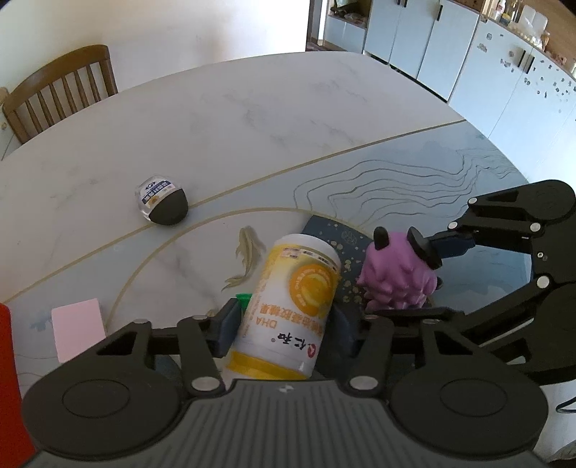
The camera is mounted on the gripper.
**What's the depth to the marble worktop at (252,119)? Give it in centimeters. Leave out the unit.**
28.2

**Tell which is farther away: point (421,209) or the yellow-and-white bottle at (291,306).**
point (421,209)

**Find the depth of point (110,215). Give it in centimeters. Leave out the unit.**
20.5

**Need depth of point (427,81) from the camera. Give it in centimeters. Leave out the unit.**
162.3

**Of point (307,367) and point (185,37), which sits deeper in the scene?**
point (185,37)

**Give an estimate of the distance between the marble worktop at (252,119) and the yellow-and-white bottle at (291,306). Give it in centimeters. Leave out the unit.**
23.2

